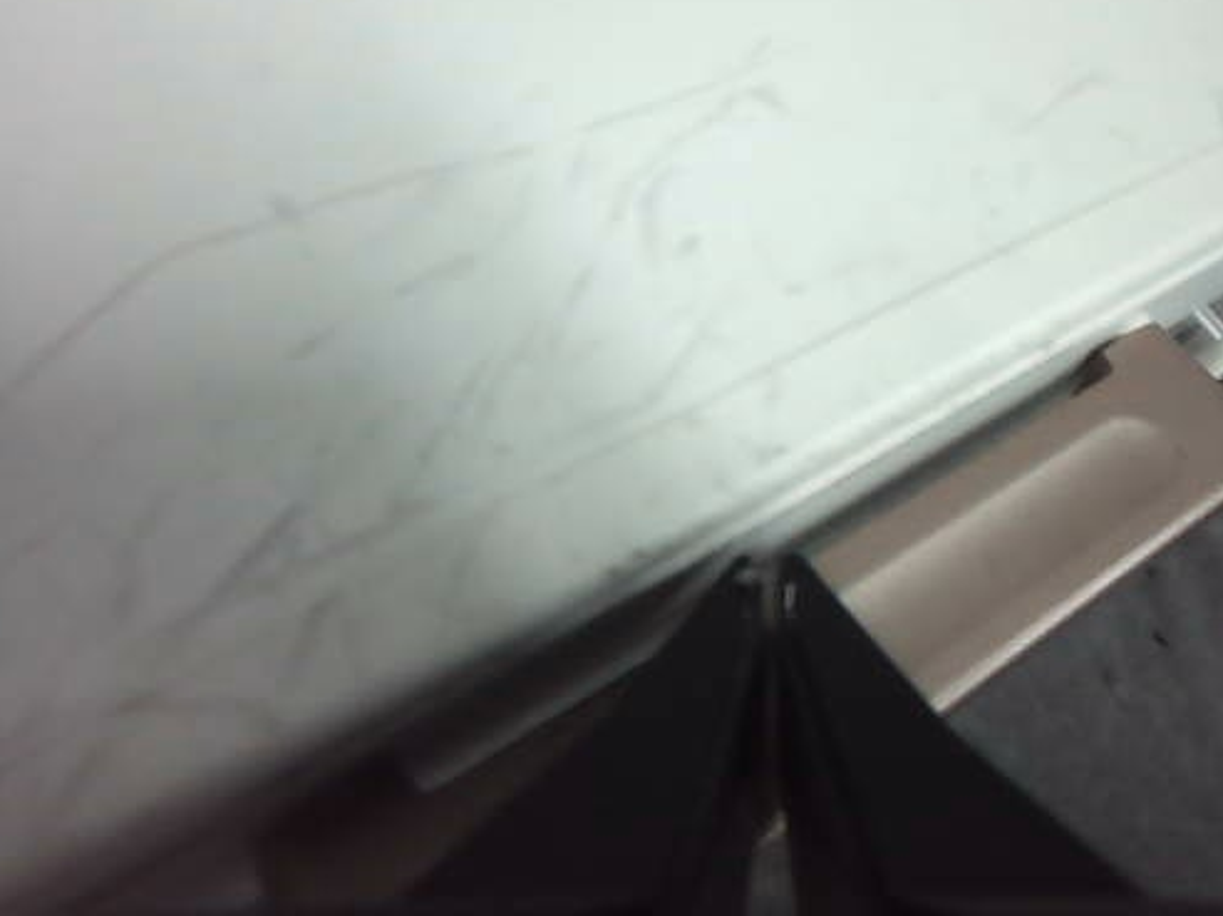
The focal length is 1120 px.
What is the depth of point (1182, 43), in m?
0.18
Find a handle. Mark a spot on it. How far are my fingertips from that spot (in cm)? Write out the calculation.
Where the fingertips would meet: at (770, 549), depth ~ 13.3 cm
Handle: at (1062, 517), depth ~ 14.2 cm
Ahead = object depth - fingertip depth = 14.2 - 13.3 = 0.9 cm
Right of the fingertips ~ 3.7 cm
Down from the fingertips ~ -0.2 cm
Total distance = sqrt(ahead**2 + right**2 + down**2) = sqrt(0.9**2 + 3.7**2 + (-0.2)**2) = 3.8 cm
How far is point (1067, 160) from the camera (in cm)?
16.0
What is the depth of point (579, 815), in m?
0.07
